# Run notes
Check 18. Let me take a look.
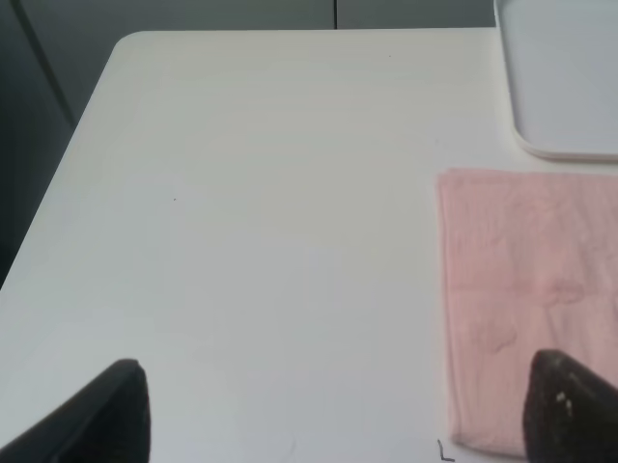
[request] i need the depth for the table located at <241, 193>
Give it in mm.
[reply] 509 millimeters.
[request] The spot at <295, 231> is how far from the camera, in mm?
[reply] 482 millimeters.
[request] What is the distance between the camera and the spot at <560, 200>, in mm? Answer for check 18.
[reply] 490 millimeters.
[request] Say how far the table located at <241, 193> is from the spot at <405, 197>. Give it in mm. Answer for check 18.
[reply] 141 millimeters.
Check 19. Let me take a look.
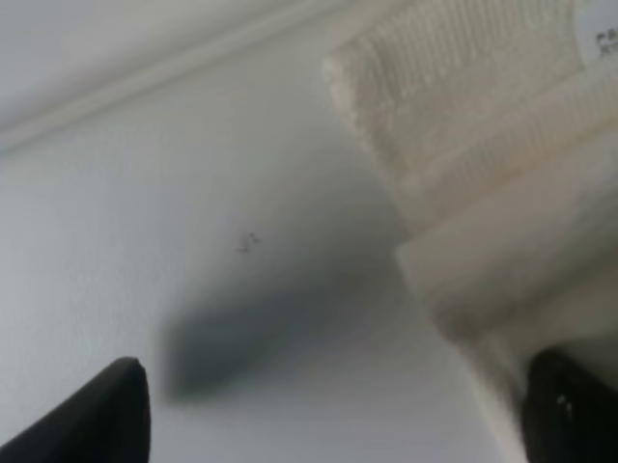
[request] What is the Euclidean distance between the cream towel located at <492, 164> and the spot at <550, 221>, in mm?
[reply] 15 millimeters.
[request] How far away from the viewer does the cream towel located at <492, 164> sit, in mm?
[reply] 107 millimeters.
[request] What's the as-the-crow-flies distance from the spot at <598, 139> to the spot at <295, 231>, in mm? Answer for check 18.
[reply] 288 millimeters.
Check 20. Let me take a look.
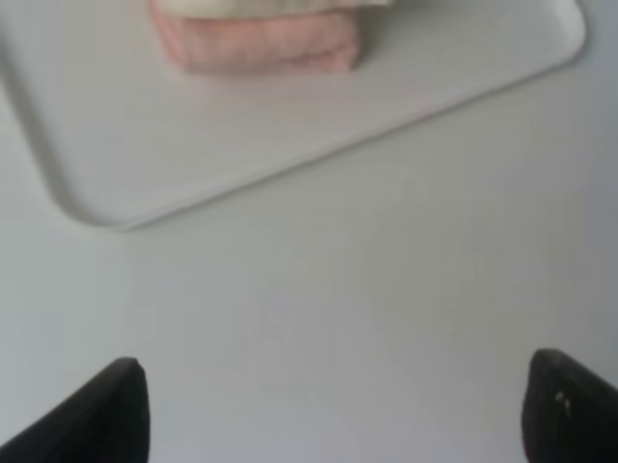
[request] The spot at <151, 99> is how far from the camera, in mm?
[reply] 360 millimeters.
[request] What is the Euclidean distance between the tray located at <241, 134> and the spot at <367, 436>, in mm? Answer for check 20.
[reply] 195 millimeters.
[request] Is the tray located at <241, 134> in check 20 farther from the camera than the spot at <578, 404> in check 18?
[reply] Yes.
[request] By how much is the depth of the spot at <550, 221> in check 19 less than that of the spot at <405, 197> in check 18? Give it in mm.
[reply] 392 millimeters.
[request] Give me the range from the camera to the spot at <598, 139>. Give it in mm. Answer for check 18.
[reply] 533 millimeters.
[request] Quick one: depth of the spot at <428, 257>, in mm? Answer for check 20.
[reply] 367 millimeters.
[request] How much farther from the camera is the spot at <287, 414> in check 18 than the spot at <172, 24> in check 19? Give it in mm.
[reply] 287 millimeters.
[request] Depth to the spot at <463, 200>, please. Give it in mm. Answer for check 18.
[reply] 495 millimeters.
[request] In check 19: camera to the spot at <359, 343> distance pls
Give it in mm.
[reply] 120 millimeters.
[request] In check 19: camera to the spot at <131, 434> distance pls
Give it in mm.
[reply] 110 millimeters.
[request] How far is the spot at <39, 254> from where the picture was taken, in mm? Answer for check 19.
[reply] 114 millimeters.
